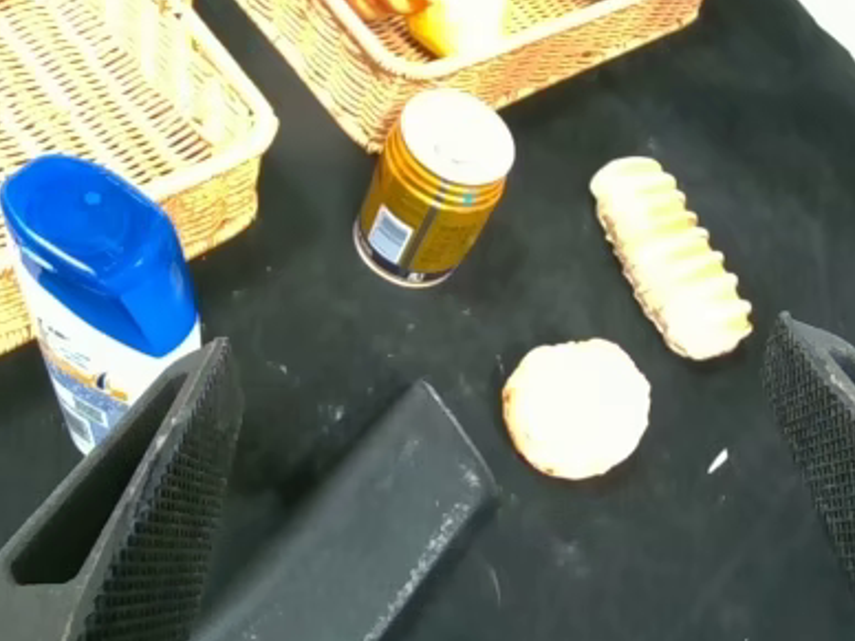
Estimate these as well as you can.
How much is the width of the blue cap?
Answer: 3.6cm
how far away is the blue-capped bottle from the camera in this shot
Answer: 18.3cm
